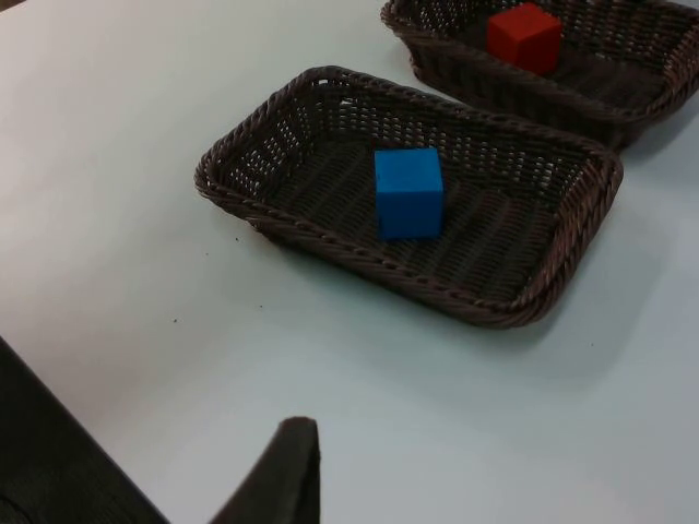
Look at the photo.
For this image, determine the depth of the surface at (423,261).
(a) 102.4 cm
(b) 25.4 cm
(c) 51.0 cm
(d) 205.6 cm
c

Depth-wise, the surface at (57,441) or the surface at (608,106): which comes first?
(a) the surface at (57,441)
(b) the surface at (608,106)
a

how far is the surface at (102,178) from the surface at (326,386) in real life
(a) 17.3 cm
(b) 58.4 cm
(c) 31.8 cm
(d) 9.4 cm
c

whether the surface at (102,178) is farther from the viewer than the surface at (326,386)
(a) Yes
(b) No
a

